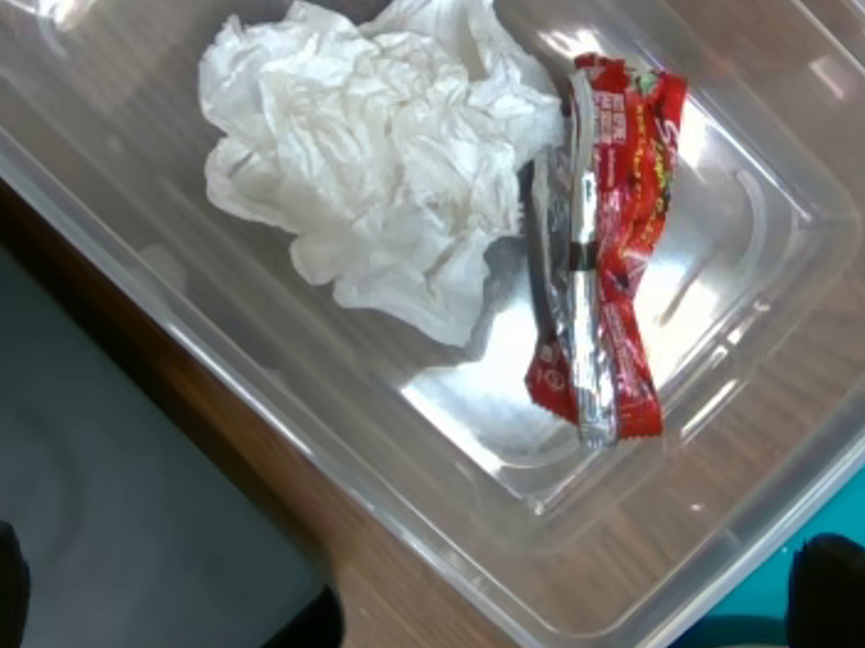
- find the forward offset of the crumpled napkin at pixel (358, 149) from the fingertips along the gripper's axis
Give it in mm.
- I'd say 184 mm.
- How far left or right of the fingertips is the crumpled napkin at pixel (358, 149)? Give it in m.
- 0.018 m left, more or less.
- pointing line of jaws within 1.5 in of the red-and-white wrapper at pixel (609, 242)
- no
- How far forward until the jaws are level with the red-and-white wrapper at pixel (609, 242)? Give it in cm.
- It's 18.8 cm.
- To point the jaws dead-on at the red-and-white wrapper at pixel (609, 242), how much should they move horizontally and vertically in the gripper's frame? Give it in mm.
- It's 69 mm right and 39 mm down.
